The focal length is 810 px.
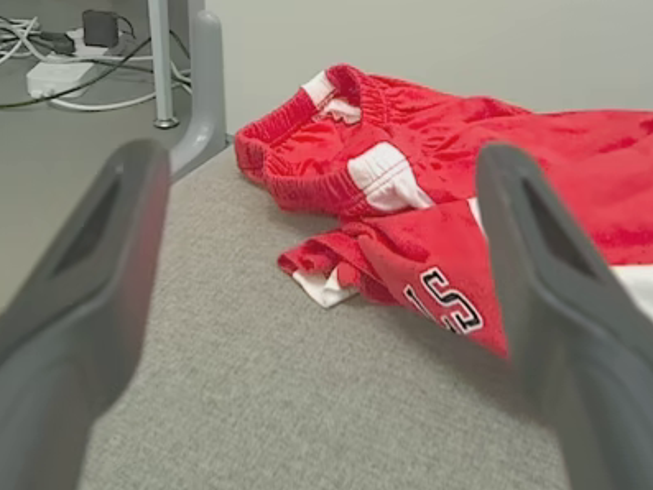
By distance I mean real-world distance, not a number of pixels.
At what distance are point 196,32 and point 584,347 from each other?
0.987 meters

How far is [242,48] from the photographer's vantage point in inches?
39.33

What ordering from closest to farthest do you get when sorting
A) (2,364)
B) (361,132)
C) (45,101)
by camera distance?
(2,364) → (361,132) → (45,101)

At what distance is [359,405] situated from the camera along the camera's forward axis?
0.289m

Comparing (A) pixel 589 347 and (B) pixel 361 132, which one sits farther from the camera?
(B) pixel 361 132

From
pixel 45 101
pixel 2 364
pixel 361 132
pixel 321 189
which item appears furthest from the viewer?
pixel 45 101

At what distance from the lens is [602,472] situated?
6.9 cm

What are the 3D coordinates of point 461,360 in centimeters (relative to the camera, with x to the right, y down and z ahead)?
(5.0, 4.2, 30.4)

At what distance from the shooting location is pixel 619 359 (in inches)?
2.89

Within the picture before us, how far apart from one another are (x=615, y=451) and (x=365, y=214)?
278mm

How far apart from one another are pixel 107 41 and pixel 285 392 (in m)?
1.312

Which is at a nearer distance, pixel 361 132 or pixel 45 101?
pixel 361 132

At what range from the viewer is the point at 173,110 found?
50.64 inches

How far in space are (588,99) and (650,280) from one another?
568mm

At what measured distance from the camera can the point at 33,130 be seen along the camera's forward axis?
1314 millimetres

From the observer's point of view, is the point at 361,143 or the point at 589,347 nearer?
the point at 589,347

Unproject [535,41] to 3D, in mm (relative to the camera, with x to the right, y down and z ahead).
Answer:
(212, -204, 785)

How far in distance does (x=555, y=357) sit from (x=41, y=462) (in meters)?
0.047

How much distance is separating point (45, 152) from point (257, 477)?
1098 millimetres

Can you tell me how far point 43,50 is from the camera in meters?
1.495

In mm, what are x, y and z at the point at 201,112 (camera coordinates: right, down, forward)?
(-167, -178, 1072)

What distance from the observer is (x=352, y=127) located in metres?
0.473

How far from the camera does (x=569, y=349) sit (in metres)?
0.076
